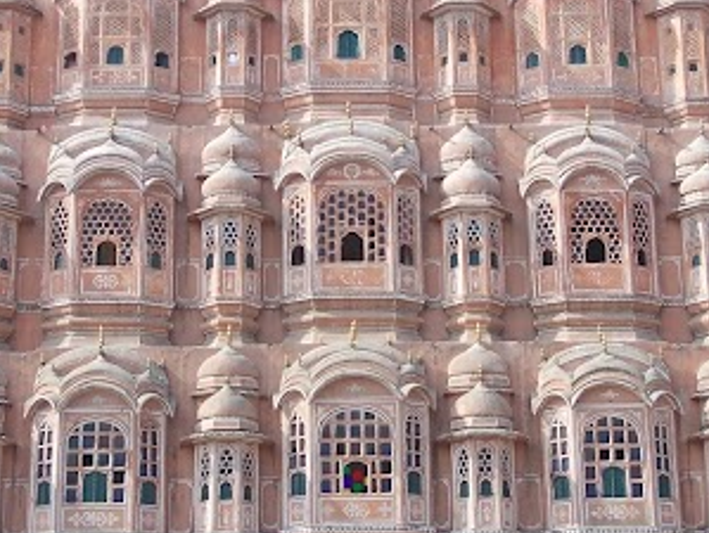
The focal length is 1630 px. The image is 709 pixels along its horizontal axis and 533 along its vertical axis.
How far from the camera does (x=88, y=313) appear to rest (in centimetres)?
3397

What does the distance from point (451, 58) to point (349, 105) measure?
2619 mm

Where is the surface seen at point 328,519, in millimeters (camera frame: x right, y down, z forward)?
(-513, 4987, 31780)

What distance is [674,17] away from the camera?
124ft

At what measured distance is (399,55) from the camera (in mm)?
37472

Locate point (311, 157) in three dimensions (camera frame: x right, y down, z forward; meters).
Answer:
(-0.91, -2.33, 34.84)

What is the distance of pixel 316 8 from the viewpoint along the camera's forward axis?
37.5 meters

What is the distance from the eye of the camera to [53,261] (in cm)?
3486

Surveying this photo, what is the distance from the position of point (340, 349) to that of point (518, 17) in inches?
391

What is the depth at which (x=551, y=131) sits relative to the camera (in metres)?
36.3

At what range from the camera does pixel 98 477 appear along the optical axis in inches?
1271

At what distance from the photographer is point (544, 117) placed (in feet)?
121

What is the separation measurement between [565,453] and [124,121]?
1229cm

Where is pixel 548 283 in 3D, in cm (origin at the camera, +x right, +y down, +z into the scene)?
(415, 36, 3469)

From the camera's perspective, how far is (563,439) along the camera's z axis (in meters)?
32.6

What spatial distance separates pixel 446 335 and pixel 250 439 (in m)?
5.15

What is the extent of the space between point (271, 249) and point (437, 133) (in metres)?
4.59

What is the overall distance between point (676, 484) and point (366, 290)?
7530 millimetres
